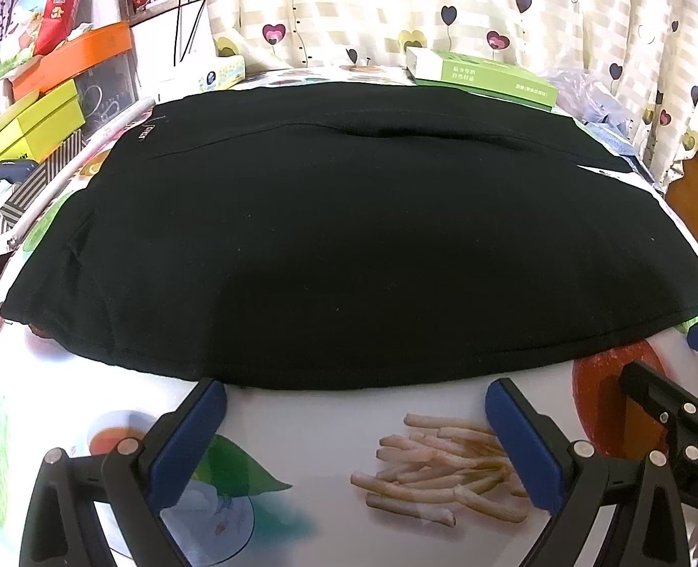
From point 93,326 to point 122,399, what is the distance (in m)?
0.048

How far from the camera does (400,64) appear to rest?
0.490 meters

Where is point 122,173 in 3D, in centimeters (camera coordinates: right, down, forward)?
(-19.7, -9.7, 20.7)

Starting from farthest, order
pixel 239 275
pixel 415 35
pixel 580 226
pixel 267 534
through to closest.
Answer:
1. pixel 415 35
2. pixel 580 226
3. pixel 239 275
4. pixel 267 534

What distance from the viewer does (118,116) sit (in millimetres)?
439

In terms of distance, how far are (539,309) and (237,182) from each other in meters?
0.188

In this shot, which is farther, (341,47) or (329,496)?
(341,47)

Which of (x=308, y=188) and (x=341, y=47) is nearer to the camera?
(x=308, y=188)

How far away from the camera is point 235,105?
275 mm

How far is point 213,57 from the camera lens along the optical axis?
39.3 cm

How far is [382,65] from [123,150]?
488 millimetres

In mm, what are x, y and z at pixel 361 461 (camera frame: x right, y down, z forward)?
(4, 62, 95)

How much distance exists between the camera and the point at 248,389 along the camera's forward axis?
0.111m

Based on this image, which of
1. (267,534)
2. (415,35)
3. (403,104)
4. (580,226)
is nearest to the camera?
(267,534)

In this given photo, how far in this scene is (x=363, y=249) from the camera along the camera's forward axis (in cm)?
14.8

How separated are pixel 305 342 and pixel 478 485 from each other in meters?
0.086

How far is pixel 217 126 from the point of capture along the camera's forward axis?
244 mm

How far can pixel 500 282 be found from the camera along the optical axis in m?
0.137

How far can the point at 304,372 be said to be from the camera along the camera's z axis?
0.114 metres

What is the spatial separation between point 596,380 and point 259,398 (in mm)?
151

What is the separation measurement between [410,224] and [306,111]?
0.176m

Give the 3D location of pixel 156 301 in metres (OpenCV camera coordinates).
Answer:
(-0.093, 0.008, 0.129)

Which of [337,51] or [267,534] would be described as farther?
[337,51]
